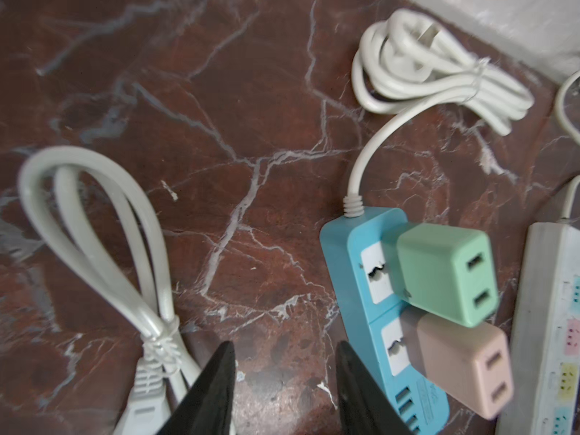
Next: the blue strip located at (365,302) or the green plug located at (444,275), which is closer to the camera?
Answer: The green plug
I'm checking: the pink plug located at (463,373) further than 6 centimeters from the camera? True or false?
Answer: True
which is deeper the point at (58,157) or the point at (211,119)
Answer: The point at (211,119)
What depth does the camera see the point at (179,151) at?
Answer: 13.3 centimeters
What's the depth to the point at (205,223)?
Answer: 14.0 centimeters
Which has the lower depth value, the point at (411,59) or the point at (189,15)?
Answer: The point at (189,15)
The point at (96,86) — depth?
Answer: 11.8 centimeters
The blue strip located at (365,302) from the point at (96,86), distance?
Answer: 18.0 centimeters
